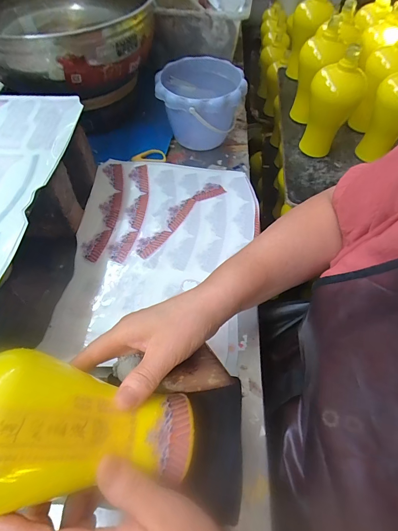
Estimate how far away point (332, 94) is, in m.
0.601
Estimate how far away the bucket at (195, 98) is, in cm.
58.0
